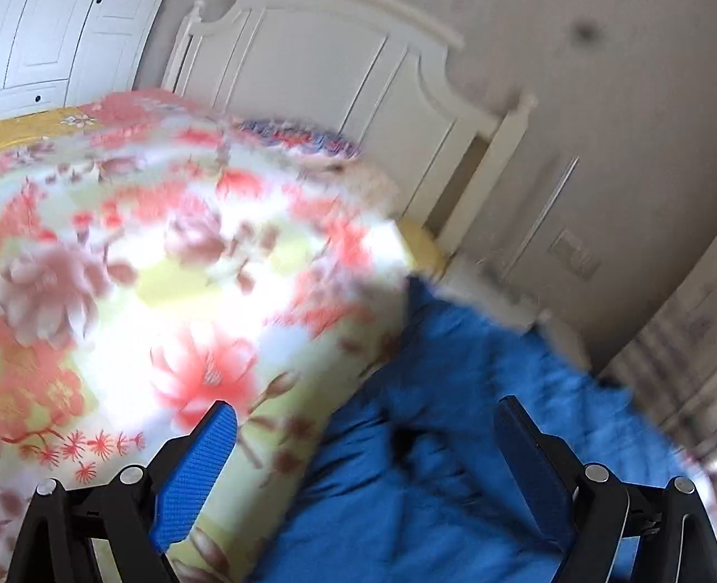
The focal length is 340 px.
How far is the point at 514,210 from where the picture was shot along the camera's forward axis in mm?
948

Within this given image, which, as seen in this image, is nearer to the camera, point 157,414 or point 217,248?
point 157,414

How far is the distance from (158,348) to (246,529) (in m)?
0.108

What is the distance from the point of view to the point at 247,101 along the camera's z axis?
111.8cm

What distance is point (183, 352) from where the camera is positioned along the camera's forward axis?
0.593 ft

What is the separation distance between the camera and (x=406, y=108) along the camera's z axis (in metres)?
0.932

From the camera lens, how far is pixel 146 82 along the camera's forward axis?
52.21 inches

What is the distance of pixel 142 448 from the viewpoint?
136 millimetres

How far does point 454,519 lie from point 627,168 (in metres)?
1.087

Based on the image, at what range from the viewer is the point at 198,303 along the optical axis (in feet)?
0.651

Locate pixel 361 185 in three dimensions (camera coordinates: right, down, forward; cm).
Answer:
(0.6, -27.4, 86.2)

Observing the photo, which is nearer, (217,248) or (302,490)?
(302,490)

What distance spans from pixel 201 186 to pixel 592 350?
1219mm

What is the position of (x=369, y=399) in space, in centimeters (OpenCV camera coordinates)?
(0.6, 6.4, 19.8)

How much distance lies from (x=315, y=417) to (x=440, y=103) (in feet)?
3.193

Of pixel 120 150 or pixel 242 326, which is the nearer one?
pixel 242 326

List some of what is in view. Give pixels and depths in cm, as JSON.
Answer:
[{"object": "floral bedspread", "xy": [104, 278], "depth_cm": 15.7}]

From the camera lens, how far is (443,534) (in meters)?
0.144
